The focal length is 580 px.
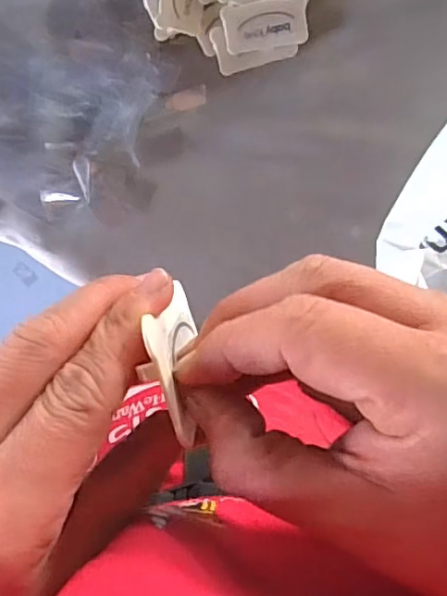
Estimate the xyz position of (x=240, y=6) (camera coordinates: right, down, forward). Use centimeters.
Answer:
(1.5, -26.2, 51.6)

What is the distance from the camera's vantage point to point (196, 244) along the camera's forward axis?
1.788 ft

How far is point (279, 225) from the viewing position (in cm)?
54.5

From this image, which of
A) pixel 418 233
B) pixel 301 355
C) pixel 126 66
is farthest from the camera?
pixel 126 66

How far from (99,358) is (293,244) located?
400 mm

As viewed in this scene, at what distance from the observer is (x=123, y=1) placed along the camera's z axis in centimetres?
52.9

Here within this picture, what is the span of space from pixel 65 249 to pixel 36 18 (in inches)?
8.63

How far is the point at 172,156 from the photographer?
0.536 meters

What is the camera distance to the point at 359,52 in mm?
532

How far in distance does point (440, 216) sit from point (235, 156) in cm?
19.0

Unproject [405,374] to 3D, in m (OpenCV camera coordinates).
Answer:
(0.041, 0.017, 0.134)

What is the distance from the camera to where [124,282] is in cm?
18.2

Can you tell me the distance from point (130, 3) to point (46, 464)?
49.6 cm

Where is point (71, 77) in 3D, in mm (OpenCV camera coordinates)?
(-142, -206, 530)

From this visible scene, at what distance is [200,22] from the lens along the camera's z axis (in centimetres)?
52.7

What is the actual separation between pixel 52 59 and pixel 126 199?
14.9cm

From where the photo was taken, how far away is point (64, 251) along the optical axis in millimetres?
534

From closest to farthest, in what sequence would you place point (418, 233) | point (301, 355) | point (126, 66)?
point (301, 355), point (418, 233), point (126, 66)

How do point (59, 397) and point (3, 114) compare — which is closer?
point (59, 397)

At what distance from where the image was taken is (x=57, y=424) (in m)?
0.152

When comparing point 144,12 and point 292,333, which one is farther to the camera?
point 144,12

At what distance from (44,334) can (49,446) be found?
1.22 inches

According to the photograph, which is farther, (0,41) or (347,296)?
(0,41)
